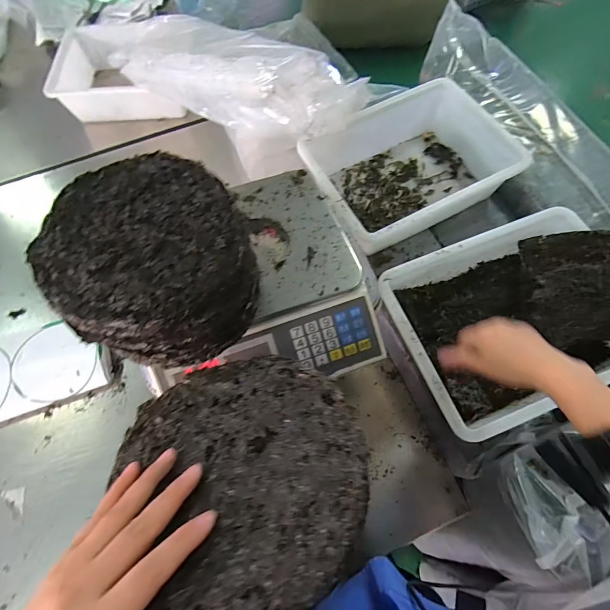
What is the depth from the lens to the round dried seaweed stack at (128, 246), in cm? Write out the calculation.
Edge pixels: (25, 259), (256, 259)
Actual size across the view ≈ 26.3 cm
Apparent size = 256 - 25 = 231 px
Focal length ≈ 370 px
Distance = focal length * actual size / apparent size = 370 * 26.3 / 231 = 42.1 cm
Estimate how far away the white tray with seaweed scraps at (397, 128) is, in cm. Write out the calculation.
Edge pixels: (330, 202), (495, 120)
Actual size across the view ≈ 37.5 cm
Apparent size = sqrt((495 - 330)^2 + (202 - 120)^2) = 184 px
Distance = focal length * actual size / apparent size = 370 * 37.5 / 184 = 75.4 cm
